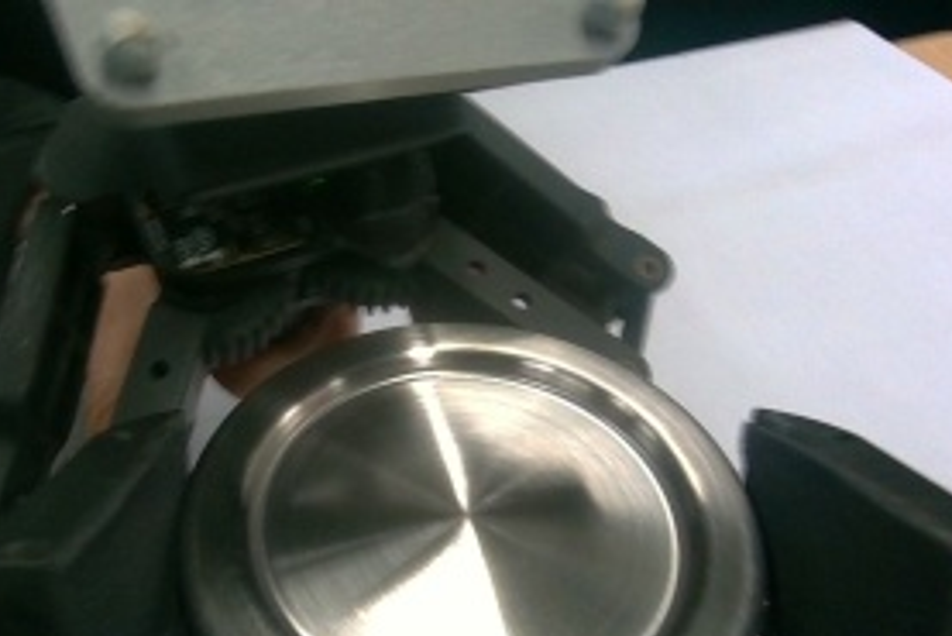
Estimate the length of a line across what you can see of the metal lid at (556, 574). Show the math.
Physical size ≈ 6.0 cm
Opposite edges: (187, 574), (757, 574)
Size in pixels = 757 − 187 = 570 px
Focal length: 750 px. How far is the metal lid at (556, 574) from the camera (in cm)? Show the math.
Distance = focal length × physical size ÷ size in pixels = 750 × 6.0 ÷ 570 = 7.9 cm
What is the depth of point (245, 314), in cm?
14.0
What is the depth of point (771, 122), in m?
0.43
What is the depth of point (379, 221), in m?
0.14
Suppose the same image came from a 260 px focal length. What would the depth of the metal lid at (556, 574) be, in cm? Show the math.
Distance = focal length × physical size ÷ size in pixels = 260 × 6.0 ÷ 570 = 2.7 cm
